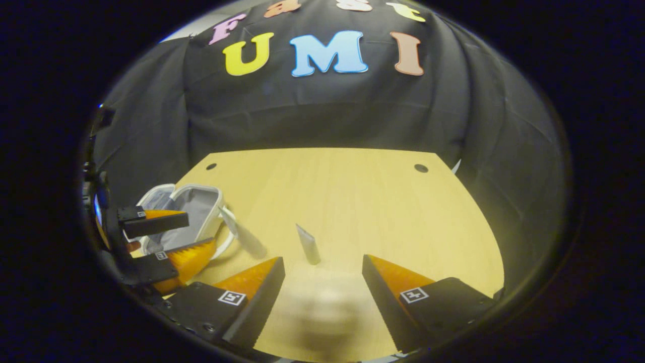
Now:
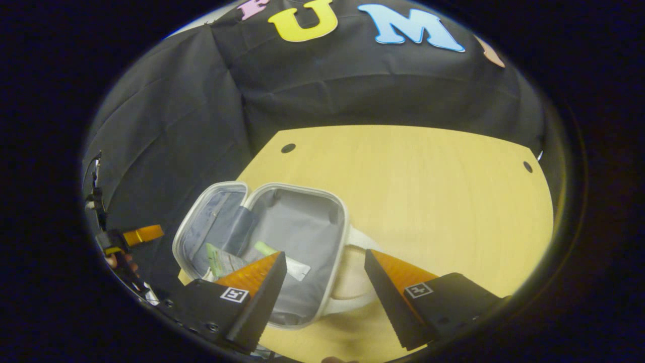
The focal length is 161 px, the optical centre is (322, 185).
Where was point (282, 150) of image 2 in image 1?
[206, 168]
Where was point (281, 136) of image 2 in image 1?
[209, 157]
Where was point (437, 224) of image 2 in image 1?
[285, 211]
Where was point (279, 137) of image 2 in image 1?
[208, 158]
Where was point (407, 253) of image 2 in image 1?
[258, 229]
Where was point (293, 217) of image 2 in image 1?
[199, 209]
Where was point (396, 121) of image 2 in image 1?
[298, 144]
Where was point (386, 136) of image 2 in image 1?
[276, 155]
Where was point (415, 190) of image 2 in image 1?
[276, 190]
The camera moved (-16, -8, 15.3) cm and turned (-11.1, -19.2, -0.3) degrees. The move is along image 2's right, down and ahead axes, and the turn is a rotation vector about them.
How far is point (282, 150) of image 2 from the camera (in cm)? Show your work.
Same point in image 1: (206, 168)
Lens distortion: too large to triangulate
Estimated depth ≈ 52.4 cm
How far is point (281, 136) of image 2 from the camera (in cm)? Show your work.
Same point in image 1: (209, 157)
Lens distortion: too large to triangulate
Estimated depth ≈ 61.1 cm
